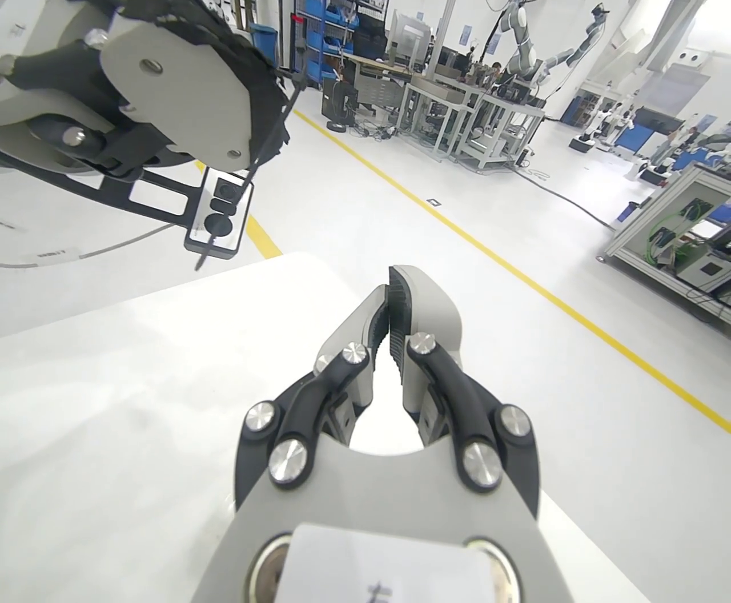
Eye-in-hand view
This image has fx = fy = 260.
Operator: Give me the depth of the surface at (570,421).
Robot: 1.24 meters
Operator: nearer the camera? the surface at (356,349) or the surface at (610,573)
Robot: the surface at (356,349)
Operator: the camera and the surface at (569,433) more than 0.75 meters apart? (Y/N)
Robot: Y
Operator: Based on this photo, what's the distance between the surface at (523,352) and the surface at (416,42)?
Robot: 4.01 meters
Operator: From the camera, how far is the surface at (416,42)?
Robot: 3.32 meters
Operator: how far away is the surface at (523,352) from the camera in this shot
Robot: 1.47 meters
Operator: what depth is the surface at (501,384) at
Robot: 1.29 meters
